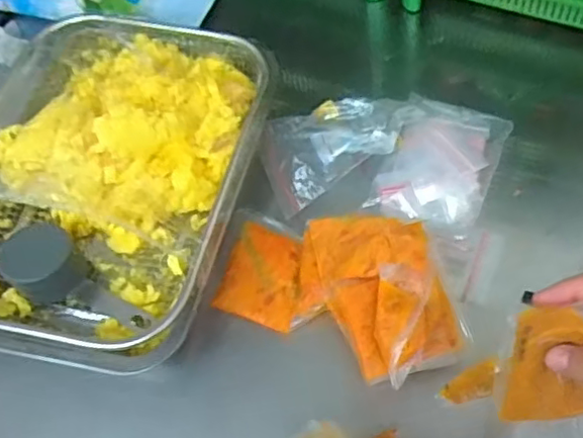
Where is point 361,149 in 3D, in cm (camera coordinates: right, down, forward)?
(6.0, -5.7, 52.4)

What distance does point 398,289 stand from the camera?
424mm

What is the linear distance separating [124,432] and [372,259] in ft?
0.705

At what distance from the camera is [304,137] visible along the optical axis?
56.1cm

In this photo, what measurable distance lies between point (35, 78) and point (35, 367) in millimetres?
265

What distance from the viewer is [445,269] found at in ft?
1.592

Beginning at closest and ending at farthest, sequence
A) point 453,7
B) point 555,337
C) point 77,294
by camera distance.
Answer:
point 555,337 → point 77,294 → point 453,7

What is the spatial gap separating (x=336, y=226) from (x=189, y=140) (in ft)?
0.471

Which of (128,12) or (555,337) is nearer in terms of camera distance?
(555,337)

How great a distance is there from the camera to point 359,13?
0.698m

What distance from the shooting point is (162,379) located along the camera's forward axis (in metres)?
0.469

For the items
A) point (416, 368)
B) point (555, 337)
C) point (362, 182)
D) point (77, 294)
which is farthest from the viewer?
point (362, 182)

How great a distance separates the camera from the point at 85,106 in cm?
53.7

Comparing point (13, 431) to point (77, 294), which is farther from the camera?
point (77, 294)

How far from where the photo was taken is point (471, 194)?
503 mm

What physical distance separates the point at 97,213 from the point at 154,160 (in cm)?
6.8

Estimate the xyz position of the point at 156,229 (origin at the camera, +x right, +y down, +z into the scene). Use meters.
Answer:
(-0.107, 0.011, 0.525)

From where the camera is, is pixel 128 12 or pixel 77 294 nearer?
pixel 77 294

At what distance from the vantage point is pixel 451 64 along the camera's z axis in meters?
0.710

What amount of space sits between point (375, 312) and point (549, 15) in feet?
1.215

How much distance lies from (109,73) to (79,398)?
0.897 feet

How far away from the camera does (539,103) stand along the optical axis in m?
0.699

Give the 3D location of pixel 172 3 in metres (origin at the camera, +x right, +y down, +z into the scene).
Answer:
(-0.110, -0.205, 0.658)
